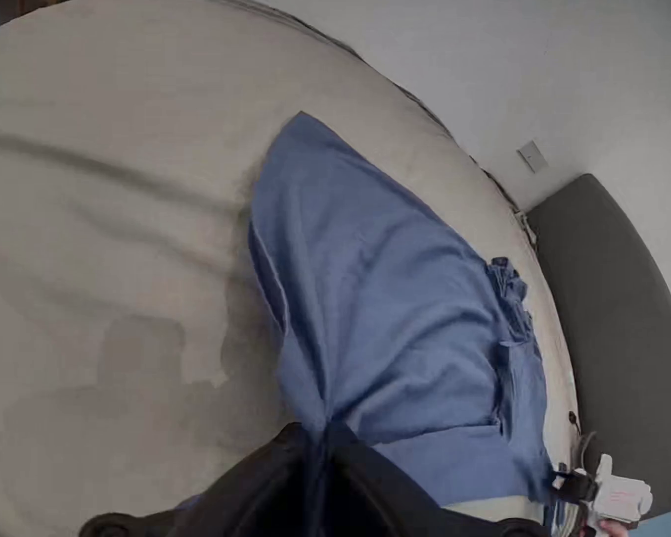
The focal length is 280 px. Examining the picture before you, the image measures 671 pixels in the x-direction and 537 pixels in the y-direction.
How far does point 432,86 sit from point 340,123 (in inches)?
35.93

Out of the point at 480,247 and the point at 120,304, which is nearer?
the point at 120,304

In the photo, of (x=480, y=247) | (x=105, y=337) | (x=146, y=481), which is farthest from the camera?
(x=480, y=247)

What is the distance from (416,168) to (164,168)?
50.5 centimetres

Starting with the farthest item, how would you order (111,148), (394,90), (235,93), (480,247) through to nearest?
(394,90)
(480,247)
(235,93)
(111,148)

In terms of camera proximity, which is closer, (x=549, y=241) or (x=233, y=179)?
(x=233, y=179)

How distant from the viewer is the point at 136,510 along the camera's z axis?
0.285 ft

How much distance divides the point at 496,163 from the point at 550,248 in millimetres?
490

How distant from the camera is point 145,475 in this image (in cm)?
10.1

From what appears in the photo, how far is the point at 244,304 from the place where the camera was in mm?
193

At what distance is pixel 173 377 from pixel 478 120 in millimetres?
1455

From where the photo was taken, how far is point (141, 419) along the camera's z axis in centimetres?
11.7

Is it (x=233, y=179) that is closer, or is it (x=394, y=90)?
(x=233, y=179)

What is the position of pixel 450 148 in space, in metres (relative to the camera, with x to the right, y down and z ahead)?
(0.449, -0.478, 0.995)

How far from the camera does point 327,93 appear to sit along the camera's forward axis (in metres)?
0.52

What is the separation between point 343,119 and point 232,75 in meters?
0.21

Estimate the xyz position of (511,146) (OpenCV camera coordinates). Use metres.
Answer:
(0.860, -0.624, 1.150)

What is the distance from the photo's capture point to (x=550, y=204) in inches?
47.48

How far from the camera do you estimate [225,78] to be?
0.34 metres

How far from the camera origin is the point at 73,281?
12.7cm

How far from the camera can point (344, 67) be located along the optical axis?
29.88 inches

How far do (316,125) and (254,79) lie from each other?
15.4 cm

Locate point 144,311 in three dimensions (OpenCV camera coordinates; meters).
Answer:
(-0.120, 0.024, 0.149)
